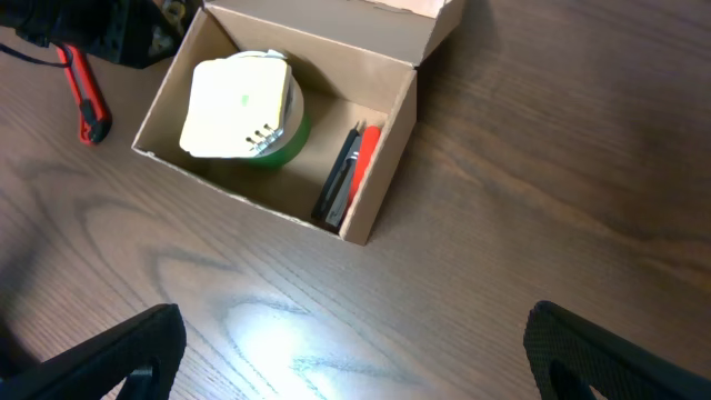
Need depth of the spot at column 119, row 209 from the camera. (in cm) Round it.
39
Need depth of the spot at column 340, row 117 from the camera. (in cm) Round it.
37
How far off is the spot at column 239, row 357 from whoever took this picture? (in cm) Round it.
34
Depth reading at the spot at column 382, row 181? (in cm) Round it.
31
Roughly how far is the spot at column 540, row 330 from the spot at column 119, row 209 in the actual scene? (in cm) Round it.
43
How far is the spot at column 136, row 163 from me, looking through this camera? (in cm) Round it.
40
